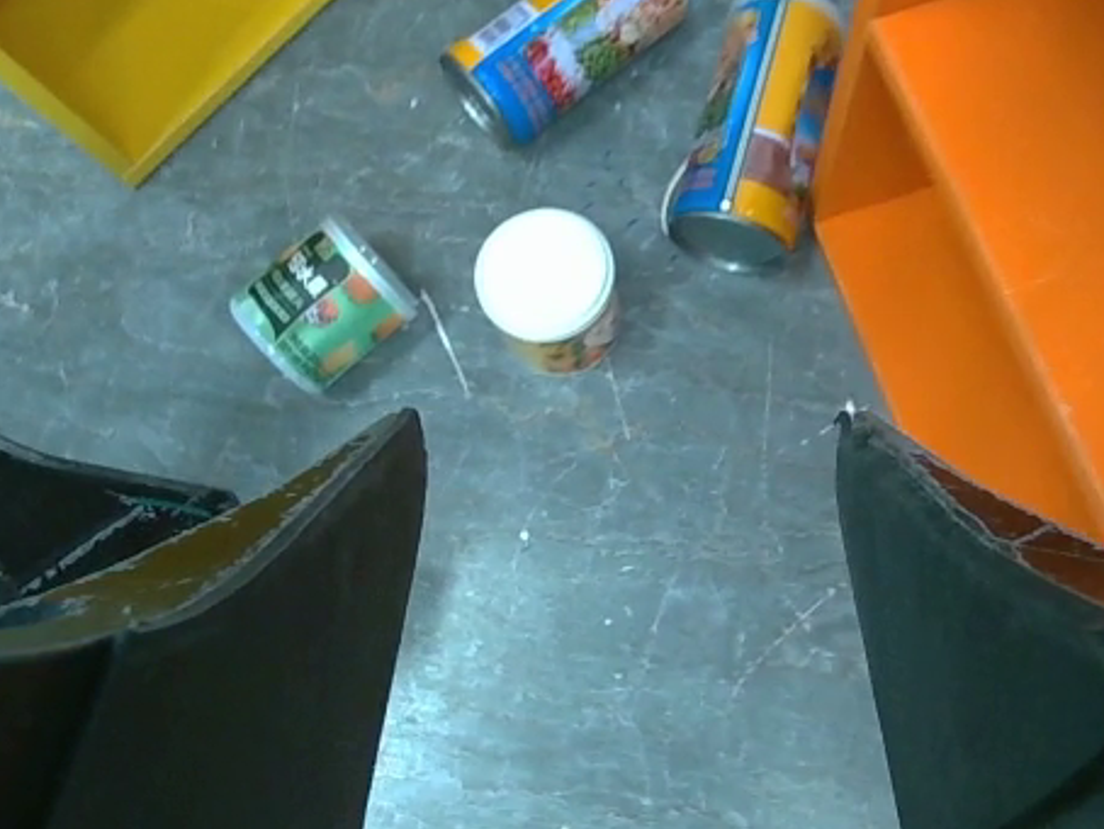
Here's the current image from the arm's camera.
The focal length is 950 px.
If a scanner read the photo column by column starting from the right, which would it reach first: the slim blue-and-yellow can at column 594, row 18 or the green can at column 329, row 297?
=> the slim blue-and-yellow can
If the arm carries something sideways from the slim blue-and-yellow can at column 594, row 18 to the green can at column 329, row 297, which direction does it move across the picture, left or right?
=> left
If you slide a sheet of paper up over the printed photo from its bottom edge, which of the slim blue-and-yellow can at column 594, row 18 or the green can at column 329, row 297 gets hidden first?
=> the green can
